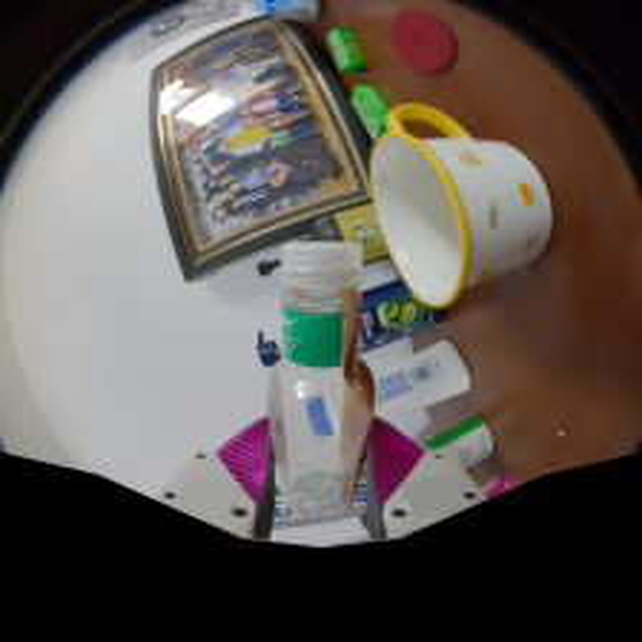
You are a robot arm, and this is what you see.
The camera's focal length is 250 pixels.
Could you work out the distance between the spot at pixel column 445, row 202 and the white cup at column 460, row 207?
Around 5.7 cm, point to point.
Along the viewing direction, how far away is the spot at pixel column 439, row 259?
About 13.8 cm.
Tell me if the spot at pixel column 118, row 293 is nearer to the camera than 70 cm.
Yes.
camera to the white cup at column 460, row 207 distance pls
Looks like 7.9 cm.
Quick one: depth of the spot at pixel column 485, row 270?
The depth is 10.0 cm.
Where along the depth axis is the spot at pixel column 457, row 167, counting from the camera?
That's 8.0 cm.
